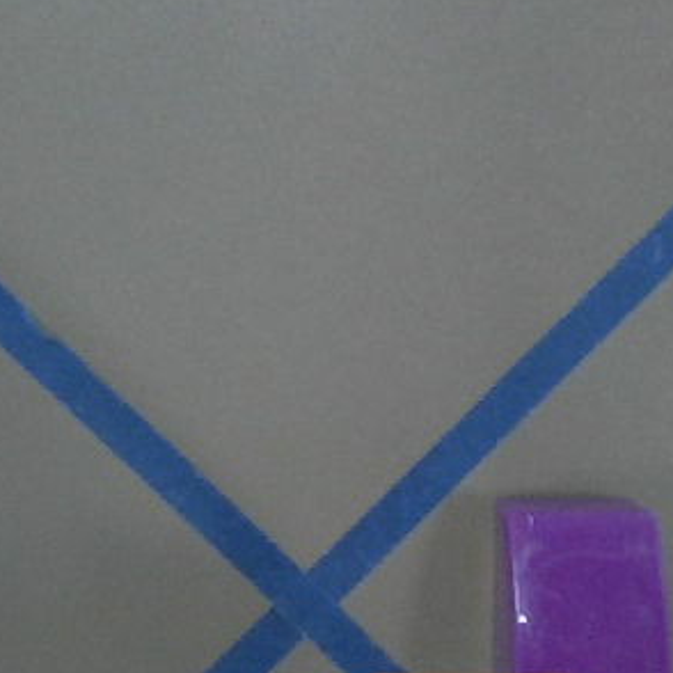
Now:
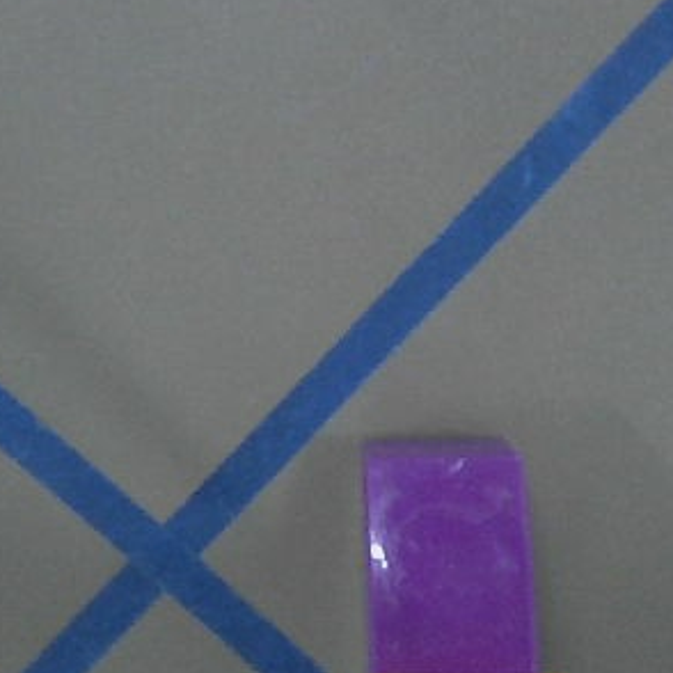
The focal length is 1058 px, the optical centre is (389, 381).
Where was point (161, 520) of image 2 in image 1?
[304, 568]
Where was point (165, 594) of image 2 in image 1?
[306, 638]
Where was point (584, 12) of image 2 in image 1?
out of view
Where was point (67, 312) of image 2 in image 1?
[227, 370]
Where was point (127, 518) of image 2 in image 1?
[272, 565]
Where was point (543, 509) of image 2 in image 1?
[668, 569]
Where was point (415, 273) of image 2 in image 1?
[550, 341]
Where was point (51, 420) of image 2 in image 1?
[207, 470]
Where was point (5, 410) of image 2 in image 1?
[165, 460]
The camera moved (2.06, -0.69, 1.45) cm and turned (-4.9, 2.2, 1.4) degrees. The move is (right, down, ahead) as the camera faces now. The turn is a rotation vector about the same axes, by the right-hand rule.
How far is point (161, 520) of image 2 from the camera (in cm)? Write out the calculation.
Match in image 1: (304, 568)
Lens distortion: small
Without the rotation = (304, 568) rotated by (4.9, -2.2, -1.4) degrees = (268, 479)
Shift in x = 268 - 161 = 107 px
Pixels from centre = 268 - 389 = -121 px
Depth = (focal length × move right - pixels from centre × move ahead) / shift = (1058 × 2.06 - (-121) × 1.45) / 107 = (2179.48 - (-175.45)) / 107 = 2354.93 / 107 = 22.0 cm
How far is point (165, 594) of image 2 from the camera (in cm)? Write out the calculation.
Match in image 1: (306, 638)
Lens distortion: small
Without the rotation = (306, 638) rotated by (4.9, -2.2, -1.4) degrees = (272, 547)
Shift in x = 272 - 165 = 107 px
Pixels from centre = 272 - 389 = -117 px
Depth = (focal length × move right - pixels from centre × move ahead) / shift = (1058 × 2.06 - (-117) × 1.45) / 107 = (2179.48 - (-169.65)) / 107 = 2349.13 / 107 = 22.0 cm
